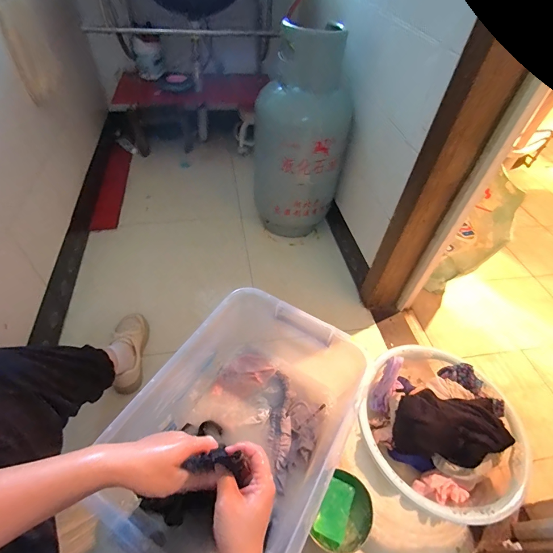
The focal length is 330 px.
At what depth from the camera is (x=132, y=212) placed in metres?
1.345

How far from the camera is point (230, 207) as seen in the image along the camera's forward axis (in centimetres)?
135.9

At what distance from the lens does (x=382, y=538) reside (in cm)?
69.3

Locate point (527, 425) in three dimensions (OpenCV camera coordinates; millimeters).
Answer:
(686, 408, 891)

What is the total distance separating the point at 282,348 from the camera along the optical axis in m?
0.927

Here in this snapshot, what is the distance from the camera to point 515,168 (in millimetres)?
1864

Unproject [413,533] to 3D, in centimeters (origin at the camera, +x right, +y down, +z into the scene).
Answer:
(29.8, 56.0, 70.9)

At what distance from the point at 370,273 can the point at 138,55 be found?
4.098 ft

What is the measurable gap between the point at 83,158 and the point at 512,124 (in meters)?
1.370

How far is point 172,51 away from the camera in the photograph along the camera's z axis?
51.75 inches

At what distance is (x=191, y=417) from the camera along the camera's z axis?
0.729 m

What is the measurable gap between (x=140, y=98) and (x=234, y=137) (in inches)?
17.83

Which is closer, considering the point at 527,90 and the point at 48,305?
the point at 527,90

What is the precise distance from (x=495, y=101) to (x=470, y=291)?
28.58 inches

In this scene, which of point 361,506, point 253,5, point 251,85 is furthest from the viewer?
point 251,85

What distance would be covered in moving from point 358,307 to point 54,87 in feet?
3.997

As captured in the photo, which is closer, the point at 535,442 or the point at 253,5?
the point at 535,442

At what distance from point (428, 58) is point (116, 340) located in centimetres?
98.9

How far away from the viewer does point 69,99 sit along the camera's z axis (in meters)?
1.157

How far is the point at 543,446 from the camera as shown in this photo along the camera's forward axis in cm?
84.7

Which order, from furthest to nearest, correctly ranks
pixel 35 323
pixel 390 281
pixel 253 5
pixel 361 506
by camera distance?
pixel 253 5 > pixel 390 281 > pixel 35 323 > pixel 361 506

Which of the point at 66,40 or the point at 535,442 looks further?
the point at 66,40

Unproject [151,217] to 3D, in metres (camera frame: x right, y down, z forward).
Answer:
(-0.515, -0.244, 1.339)
